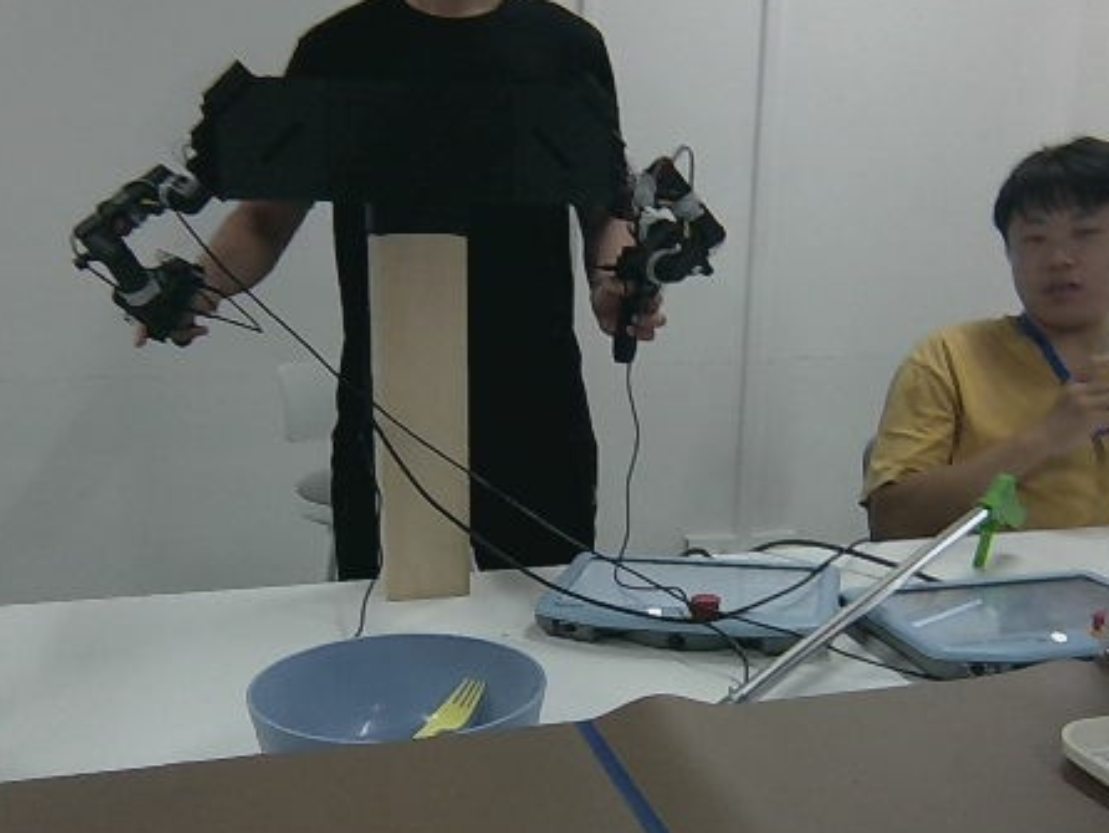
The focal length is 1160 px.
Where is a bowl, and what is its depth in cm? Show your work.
Location: (366, 687)
Edges: (250, 703), (544, 670)
Apparent span = sqrt((544 - 250)**2 + (703 - 670)**2) = 296 px
Real span ~ 19.5 cm
Distance = focal length * real span / apparent span = 1160 * 19.5 / 296 = 76.4 cm
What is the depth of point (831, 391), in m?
2.750
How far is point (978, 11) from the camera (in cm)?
261.0
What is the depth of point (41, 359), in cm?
226.4
